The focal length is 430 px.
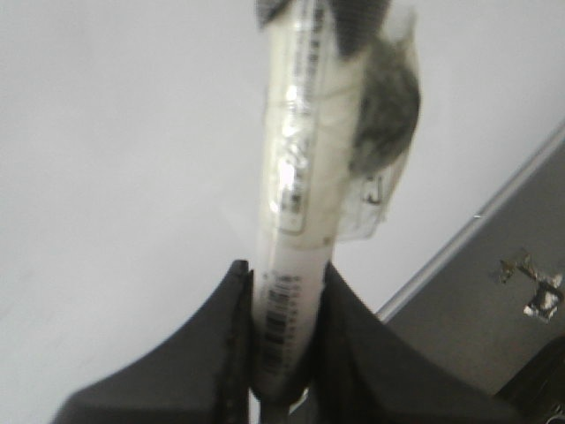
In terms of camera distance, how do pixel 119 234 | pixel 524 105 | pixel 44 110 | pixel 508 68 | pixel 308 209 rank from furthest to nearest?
pixel 524 105
pixel 508 68
pixel 119 234
pixel 44 110
pixel 308 209

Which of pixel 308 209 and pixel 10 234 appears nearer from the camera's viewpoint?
pixel 308 209

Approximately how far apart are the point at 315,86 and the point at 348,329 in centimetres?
4.6

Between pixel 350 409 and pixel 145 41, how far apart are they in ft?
0.569

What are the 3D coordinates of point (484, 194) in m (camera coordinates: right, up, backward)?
(0.156, -0.002, -0.339)

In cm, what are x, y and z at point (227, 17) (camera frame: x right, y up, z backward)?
(-2.6, 8.2, -20.4)

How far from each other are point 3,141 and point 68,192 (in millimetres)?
34

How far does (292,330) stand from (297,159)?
38mm

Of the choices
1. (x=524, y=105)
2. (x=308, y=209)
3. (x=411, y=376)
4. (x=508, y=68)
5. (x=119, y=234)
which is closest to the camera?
(x=411, y=376)

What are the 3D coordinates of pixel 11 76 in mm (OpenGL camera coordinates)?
(-108, 46, -174)

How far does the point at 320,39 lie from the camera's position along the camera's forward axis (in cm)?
7.9

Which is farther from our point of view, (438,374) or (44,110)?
(44,110)

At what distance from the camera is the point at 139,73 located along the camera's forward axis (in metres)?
0.196

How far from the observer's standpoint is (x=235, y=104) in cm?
22.2

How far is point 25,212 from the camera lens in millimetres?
197

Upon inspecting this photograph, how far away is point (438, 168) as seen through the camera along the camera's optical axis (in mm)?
306

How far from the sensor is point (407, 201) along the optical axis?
30.6 centimetres

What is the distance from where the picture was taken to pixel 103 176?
0.207m

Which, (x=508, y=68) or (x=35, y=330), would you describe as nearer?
(x=35, y=330)

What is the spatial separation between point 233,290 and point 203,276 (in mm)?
161

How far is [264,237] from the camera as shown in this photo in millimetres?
92

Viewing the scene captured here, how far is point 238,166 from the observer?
236 mm

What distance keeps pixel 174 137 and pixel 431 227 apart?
207 mm
